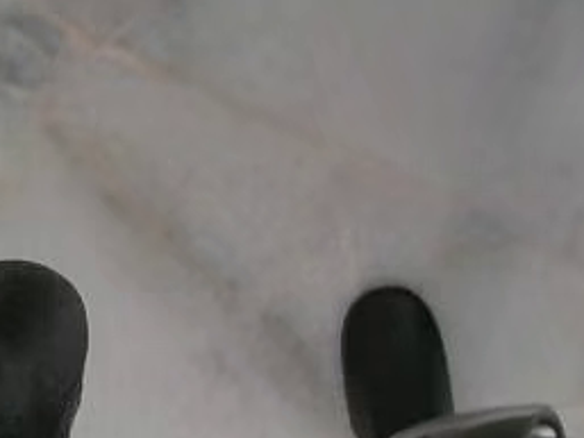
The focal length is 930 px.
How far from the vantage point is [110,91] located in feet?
2.028

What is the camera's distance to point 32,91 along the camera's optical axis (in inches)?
24.33

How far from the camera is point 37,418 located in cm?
8.5

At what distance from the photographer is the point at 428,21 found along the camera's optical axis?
619mm

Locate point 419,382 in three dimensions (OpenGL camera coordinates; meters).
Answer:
(0.082, -0.105, -0.590)

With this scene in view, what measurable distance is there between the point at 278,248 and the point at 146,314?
0.096 metres

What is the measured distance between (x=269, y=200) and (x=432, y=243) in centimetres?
11.1

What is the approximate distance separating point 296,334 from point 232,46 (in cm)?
19.5

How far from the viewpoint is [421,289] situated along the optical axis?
610mm

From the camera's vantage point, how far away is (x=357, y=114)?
61.6 centimetres

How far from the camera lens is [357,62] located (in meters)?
0.618

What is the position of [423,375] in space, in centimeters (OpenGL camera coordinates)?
(8.5, -10.1, -59.3)

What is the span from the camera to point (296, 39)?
619 mm

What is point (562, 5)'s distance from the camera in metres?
0.618

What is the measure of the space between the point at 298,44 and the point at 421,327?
0.672ft

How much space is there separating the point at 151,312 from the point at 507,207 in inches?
9.58

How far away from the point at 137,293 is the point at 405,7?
0.849 feet

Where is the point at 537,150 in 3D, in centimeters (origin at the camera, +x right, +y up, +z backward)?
(16.3, 4.5, -61.1)
